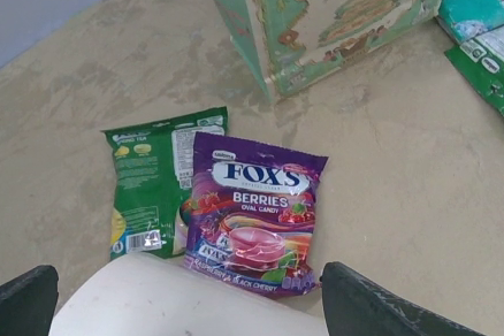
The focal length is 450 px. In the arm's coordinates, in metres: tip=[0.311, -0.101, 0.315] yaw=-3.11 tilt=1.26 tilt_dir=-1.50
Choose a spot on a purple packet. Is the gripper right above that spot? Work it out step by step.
Purple packet: pixel (253, 213)
Where the gripper would land: (216, 313)
Offset right in the picture ≈ 0.015 m
Offset up in the picture ≈ 0.125 m
Picture right, in the arm's axes = (cos(yaw), sin(yaw)) = (cos(-3.11), sin(-3.11)) = (-1.000, -0.032)
Picture up, in the arm's axes = (-sin(yaw), cos(yaw)) = (0.032, -1.000)
Move = offset right · picture right + offset up · picture up = 0.015 · (-1.000, -0.032) + 0.125 · (0.032, -1.000) = (-0.011, -0.125) m
Target = tip + move = (0.311, -0.101) + (-0.011, -0.125) = (0.300, -0.226) m
Distance to move = √((-0.011)² + (-0.125)²) = 0.125 m
Lined up (within 0.02 m)? 0.125 ≥ 0.02, so no
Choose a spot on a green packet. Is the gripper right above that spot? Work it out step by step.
Green packet: pixel (155, 177)
Where the gripper would land: (216, 313)
Offset right in the picture ≈ -0.085 m
Offset up in the picture ≈ 0.174 m
Picture right, in the arm's axes = (cos(yaw), sin(yaw)) = (cos(-3.11), sin(-3.11)) = (-1.000, -0.032)
Picture up, in the arm's axes = (-sin(yaw), cos(yaw)) = (0.032, -1.000)
Move = offset right · picture right + offset up · picture up = -0.085 · (-1.000, -0.032) + 0.174 · (0.032, -1.000) = (0.091, -0.171) m
Target = tip + move = (0.311, -0.101) + (0.091, -0.171) = (0.402, -0.272) m
Distance to move = √(0.091² + (-0.171)²) = 0.194 m
Lined up (within 0.02 m)? 0.194 ≥ 0.02, so no
